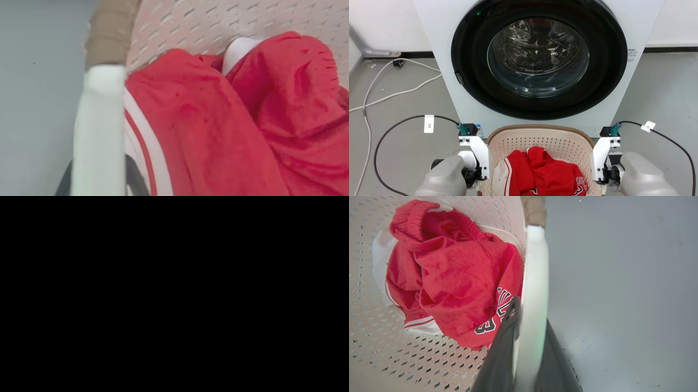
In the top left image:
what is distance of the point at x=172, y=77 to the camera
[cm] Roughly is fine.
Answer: It's roughly 23 cm from the lens.
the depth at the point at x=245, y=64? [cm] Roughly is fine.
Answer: Depth: 24 cm.
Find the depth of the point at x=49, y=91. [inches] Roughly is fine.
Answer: About 18 in.
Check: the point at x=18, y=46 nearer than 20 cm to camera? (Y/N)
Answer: N
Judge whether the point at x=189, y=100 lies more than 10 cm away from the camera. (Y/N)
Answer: Y
